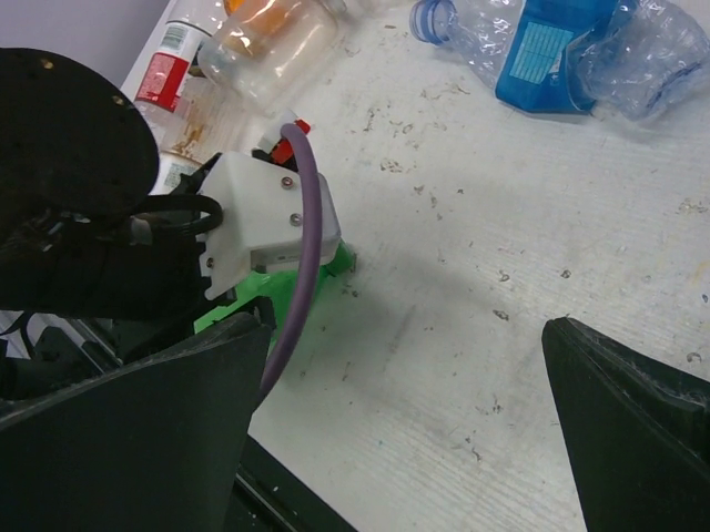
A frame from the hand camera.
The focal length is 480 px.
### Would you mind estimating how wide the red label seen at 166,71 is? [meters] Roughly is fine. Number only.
0.04

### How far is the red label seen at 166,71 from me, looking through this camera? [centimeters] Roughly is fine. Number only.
45

